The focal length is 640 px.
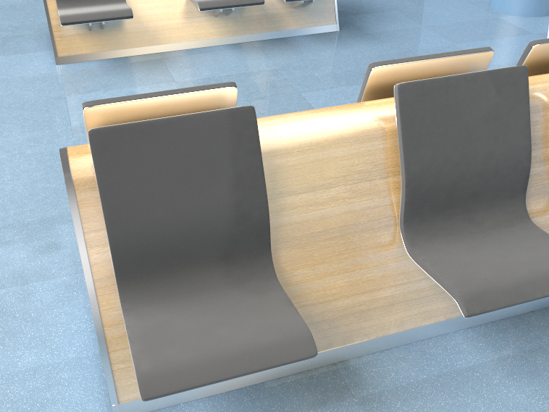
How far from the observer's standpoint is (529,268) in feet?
6.67

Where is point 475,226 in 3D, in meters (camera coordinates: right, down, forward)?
(0.70, 0.07, 2.25)

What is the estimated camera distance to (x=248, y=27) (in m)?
5.15

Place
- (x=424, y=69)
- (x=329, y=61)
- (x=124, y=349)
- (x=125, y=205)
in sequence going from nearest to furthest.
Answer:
(x=125, y=205) → (x=124, y=349) → (x=424, y=69) → (x=329, y=61)

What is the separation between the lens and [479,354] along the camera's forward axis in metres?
2.28

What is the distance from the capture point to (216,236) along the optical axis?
1965mm

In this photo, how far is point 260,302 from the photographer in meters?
1.94

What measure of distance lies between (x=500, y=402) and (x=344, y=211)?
31.8 inches

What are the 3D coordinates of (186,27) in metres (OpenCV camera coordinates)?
(-0.68, -1.39, 5.01)

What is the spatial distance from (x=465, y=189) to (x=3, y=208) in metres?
2.17

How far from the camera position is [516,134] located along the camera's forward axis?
2.21m

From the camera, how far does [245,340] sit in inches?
69.7

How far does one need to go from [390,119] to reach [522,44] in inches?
135

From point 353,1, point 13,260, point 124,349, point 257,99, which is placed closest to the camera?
point 124,349

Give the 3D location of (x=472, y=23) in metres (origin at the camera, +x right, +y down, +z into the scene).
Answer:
(1.68, -1.55, 5.52)

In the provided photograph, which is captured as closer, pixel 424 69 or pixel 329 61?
pixel 424 69

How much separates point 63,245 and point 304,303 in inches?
49.5

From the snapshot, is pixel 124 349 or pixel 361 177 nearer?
pixel 124 349

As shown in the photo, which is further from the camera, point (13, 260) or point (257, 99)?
point (257, 99)

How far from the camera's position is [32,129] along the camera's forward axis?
12.6ft

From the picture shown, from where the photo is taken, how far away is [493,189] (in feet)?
7.37

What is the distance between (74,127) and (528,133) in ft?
8.73

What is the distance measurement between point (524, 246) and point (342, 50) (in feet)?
10.3
